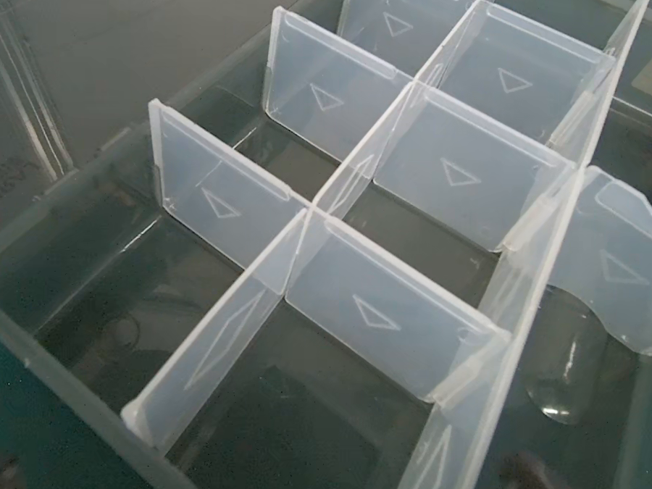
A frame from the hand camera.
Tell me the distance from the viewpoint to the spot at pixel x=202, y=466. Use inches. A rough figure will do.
6 inches
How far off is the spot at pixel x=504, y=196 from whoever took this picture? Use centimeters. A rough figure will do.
19 centimeters
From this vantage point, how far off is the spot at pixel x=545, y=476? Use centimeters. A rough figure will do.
9 centimeters
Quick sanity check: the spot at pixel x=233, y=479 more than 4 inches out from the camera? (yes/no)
yes
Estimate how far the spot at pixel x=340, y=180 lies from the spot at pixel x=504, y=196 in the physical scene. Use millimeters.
68 millimeters
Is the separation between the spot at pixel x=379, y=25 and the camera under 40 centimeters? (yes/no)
yes
